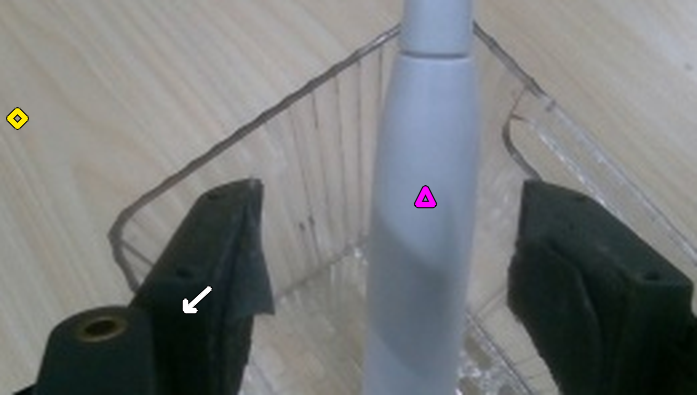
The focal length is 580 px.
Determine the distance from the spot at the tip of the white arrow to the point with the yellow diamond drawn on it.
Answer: ~8.7 in
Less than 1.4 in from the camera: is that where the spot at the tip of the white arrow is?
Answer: no
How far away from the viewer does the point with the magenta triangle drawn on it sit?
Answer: ~4.7 in
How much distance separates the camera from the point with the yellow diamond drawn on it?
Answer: ~9.7 in
